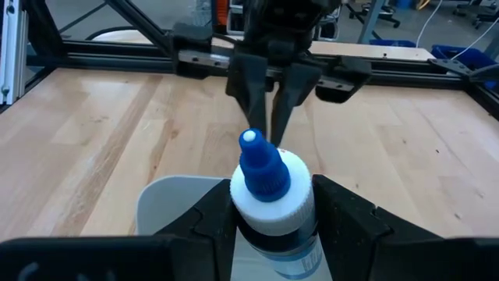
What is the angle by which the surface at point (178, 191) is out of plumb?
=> About 47°
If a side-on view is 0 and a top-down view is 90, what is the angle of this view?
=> About 43°
